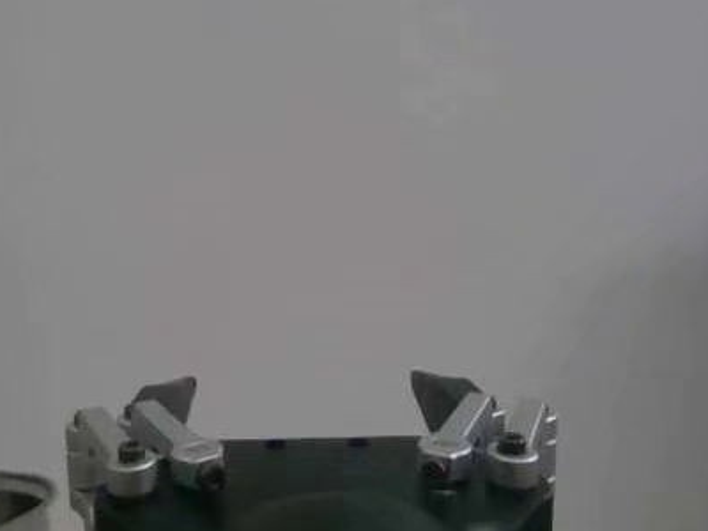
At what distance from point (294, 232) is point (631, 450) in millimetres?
411

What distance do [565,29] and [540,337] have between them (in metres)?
0.344

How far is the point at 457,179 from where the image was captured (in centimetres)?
64.2

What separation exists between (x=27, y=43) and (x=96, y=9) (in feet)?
0.284

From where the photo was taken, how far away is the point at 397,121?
64.2cm

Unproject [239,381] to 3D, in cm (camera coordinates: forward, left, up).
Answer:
(60.6, 12.1, -12.2)

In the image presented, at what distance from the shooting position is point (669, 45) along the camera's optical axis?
0.689 metres

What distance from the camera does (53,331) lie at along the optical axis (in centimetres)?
59.8

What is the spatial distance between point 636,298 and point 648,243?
61mm

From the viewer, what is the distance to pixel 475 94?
65.4cm

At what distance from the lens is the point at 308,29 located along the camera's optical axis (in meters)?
0.644

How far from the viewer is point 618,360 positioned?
0.636 m

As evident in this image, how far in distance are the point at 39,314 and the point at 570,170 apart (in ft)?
1.956

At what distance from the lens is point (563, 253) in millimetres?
644

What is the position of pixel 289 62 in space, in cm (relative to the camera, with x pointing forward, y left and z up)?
(63.8, 7.3, 22.4)

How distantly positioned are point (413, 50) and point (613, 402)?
429mm

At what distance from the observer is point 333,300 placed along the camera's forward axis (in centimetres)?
62.6

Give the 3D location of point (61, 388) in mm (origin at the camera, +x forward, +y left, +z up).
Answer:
(594, 314, -132)
